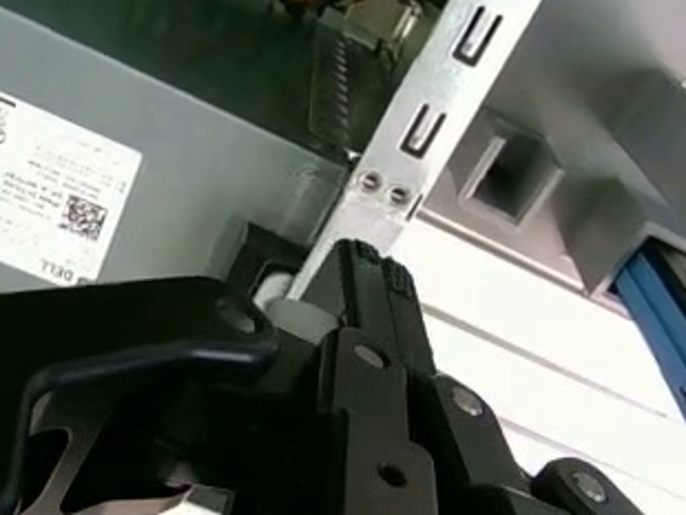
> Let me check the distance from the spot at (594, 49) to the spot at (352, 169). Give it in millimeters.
190 millimeters
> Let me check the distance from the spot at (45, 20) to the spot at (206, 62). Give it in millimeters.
44 millimeters
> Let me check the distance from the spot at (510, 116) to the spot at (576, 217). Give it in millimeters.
55 millimeters
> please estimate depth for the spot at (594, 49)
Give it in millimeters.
353 millimeters
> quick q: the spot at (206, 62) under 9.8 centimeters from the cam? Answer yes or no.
No
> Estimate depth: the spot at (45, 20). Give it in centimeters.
19.9 centimeters
